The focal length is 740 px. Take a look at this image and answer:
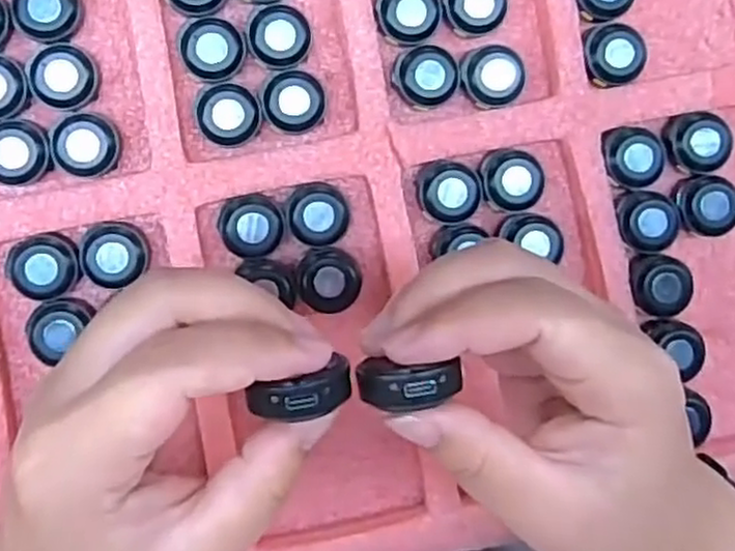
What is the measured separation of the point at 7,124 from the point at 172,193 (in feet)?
0.259

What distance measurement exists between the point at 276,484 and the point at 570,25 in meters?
0.246

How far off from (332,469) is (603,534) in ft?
0.561

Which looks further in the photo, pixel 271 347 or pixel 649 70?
pixel 649 70

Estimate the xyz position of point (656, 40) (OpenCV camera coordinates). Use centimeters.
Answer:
(14.1, -11.6, 35.2)

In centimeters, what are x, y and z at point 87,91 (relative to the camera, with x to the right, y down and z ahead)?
(-12.5, -8.2, 31.3)

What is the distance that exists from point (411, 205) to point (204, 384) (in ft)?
0.597

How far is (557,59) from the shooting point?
33.8 centimetres

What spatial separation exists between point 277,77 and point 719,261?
0.768ft

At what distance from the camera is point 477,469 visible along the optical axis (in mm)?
216

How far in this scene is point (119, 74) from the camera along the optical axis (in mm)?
323

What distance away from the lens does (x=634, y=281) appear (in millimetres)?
360

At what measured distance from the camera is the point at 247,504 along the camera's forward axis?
207 millimetres

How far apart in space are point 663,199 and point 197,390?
259 millimetres

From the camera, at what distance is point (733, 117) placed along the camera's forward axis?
1.195ft

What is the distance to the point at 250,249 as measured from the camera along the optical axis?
0.332 metres

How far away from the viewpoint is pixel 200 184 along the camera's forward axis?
326 mm

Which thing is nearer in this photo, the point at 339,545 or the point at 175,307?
the point at 175,307

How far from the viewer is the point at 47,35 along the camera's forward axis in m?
0.307

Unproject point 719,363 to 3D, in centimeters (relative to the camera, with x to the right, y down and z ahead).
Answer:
(17.2, 4.0, 38.1)
